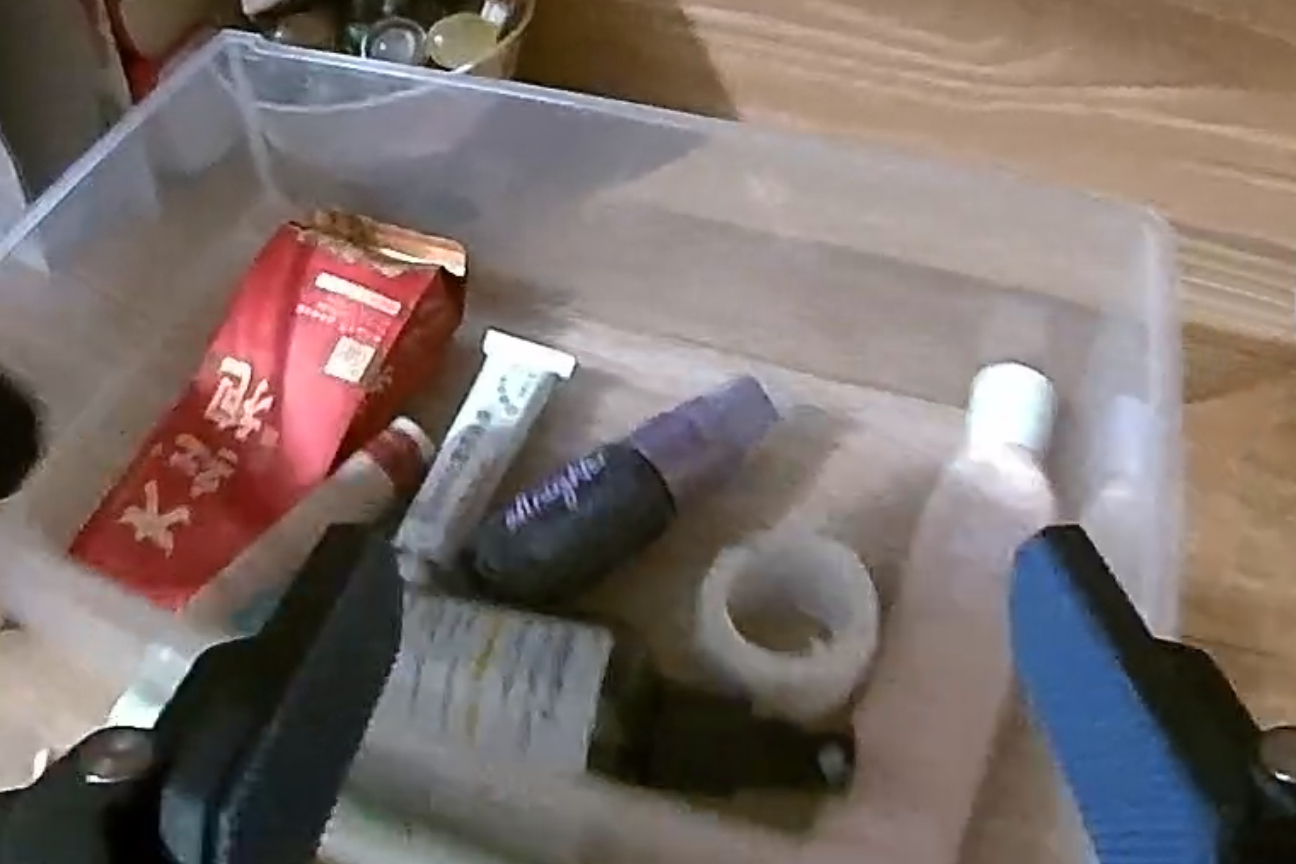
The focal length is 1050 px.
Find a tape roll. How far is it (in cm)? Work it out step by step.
Position in the image: (788, 609)
Edges: (700, 583), (872, 658)
Size in the image = sqrt((872 - 700)**2 + (658 - 583)**2) = 188 px
True size ~ 3.8 cm
Depth = focal length * true size / size in the image = 1050 * 3.8 / 188 = 21.2 cm
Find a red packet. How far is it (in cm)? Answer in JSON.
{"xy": [277, 413], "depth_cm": 25.6}
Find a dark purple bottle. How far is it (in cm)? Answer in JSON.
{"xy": [618, 481], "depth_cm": 22.8}
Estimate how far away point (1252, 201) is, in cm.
32.1
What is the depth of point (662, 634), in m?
0.229
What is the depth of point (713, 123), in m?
0.247
